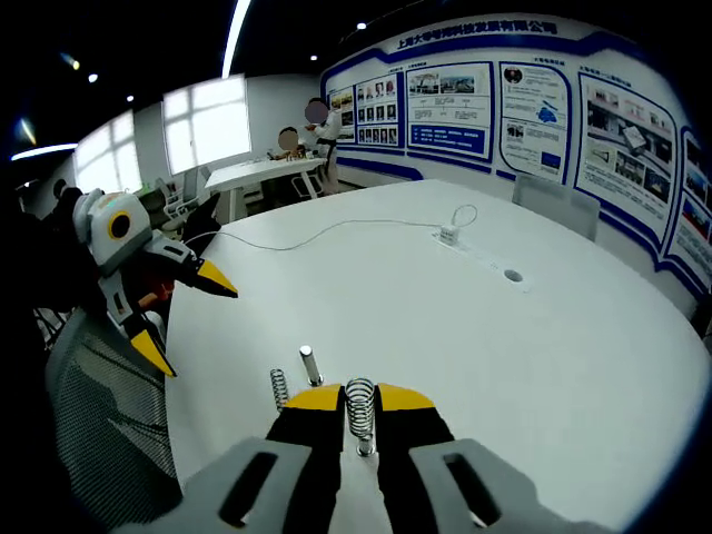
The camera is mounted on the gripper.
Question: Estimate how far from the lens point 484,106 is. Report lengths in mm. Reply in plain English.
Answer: From where the picture was taken, point 484,106 is about 1538 millimeters away.

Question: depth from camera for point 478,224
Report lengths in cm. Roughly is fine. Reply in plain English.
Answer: Point 478,224 lies at roughly 60 centimeters from the camera.

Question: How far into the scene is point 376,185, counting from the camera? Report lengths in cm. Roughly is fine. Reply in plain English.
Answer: The distance from the camera to point 376,185 is 353 centimeters.

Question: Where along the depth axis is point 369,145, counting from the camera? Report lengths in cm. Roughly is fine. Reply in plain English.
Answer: The estimated depth of point 369,145 from the camera is 324 centimeters.

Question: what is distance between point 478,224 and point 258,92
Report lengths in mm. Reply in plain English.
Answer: distance from point 478,224 to point 258,92 is roughly 4700 millimeters

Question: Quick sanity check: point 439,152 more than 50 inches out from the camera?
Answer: Yes.

